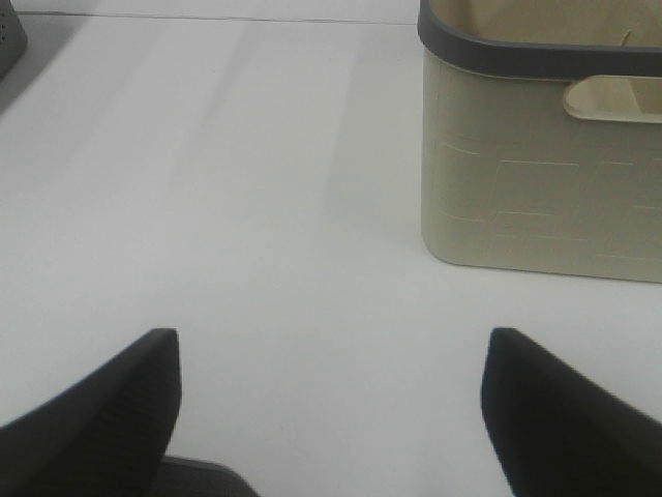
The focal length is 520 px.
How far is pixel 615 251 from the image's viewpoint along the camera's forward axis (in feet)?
1.254

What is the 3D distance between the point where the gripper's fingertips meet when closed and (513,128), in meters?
0.229

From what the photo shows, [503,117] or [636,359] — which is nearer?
[503,117]

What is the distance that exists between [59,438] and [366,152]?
0.474 metres

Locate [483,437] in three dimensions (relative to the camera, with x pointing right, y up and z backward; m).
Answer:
(0.100, -0.137, -0.345)

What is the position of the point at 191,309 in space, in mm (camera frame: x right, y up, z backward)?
(-113, -63, -419)

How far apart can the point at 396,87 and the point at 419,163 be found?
0.422 feet

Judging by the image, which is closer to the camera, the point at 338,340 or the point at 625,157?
the point at 625,157

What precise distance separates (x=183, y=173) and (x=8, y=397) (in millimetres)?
242

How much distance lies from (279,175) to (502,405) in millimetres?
422

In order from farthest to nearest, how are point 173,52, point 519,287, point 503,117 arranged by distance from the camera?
point 173,52 → point 519,287 → point 503,117

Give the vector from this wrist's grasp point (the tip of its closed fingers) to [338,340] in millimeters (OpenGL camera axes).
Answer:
(5, -52, -275)

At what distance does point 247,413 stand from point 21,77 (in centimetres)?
52.9

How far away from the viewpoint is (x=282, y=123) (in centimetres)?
56.4

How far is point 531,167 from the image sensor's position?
12.83 inches

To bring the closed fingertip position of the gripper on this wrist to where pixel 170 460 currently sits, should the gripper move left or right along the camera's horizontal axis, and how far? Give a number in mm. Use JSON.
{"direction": "left", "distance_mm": 107}

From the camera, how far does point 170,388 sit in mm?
112

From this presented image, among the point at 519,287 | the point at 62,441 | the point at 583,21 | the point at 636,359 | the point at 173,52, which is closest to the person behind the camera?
the point at 62,441

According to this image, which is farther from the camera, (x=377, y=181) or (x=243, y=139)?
(x=243, y=139)

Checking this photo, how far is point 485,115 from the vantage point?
11.84 inches

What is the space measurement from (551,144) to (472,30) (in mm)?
263

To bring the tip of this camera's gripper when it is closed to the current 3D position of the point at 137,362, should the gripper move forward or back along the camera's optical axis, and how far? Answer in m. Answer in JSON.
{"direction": "back", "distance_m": 0.023}

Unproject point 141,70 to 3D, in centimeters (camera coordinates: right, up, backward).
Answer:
(-23.3, 19.6, -64.0)

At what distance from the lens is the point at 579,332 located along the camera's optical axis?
0.390 m

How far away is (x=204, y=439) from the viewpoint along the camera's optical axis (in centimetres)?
35.3

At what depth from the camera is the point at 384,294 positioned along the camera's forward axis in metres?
0.419

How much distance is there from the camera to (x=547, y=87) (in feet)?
0.904
